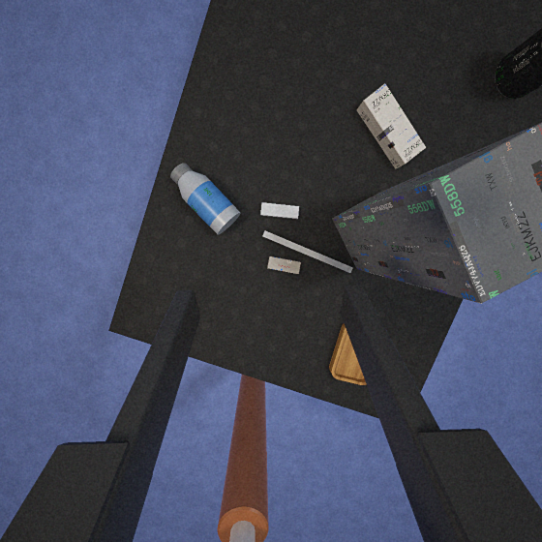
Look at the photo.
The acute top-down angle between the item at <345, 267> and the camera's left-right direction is 23 deg.
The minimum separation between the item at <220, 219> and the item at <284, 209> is 3.1 centimetres.
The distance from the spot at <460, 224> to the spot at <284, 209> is 24.3 centimetres.
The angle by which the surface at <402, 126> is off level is 0 deg.
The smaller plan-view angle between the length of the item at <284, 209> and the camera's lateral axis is 5 deg.
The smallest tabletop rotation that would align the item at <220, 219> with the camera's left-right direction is 46 deg.
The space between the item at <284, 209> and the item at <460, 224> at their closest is 5.5 centimetres.
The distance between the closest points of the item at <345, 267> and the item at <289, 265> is 1.4 centimetres.
